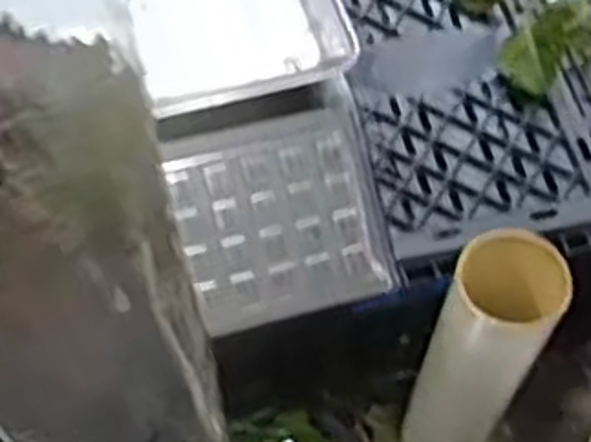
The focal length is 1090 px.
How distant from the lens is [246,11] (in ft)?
2.54

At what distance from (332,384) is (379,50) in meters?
0.28

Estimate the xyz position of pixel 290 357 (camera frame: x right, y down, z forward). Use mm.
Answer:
(-5, 117, 929)

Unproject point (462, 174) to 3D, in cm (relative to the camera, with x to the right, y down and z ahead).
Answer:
(13.0, -3.6, 85.9)

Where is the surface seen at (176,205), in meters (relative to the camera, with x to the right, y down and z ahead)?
(-0.079, -0.010, 0.727)

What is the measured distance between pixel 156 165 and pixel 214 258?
0.07 meters

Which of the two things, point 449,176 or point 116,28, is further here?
point 449,176

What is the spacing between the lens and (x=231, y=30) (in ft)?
2.52

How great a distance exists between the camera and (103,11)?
2.465 ft

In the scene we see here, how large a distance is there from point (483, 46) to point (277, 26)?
0.781 feet

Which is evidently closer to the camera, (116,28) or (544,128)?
(116,28)

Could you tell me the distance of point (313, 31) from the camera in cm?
75.2

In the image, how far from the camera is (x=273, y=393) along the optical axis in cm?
93.8

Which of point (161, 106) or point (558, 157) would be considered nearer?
point (161, 106)

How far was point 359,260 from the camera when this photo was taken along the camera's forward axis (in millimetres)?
744

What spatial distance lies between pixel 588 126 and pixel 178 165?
35.7cm

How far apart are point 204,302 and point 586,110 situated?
374mm

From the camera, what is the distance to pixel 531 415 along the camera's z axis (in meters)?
1.00

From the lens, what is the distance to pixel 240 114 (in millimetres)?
743

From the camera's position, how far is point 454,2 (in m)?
0.95

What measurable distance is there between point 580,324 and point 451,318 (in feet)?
1.04
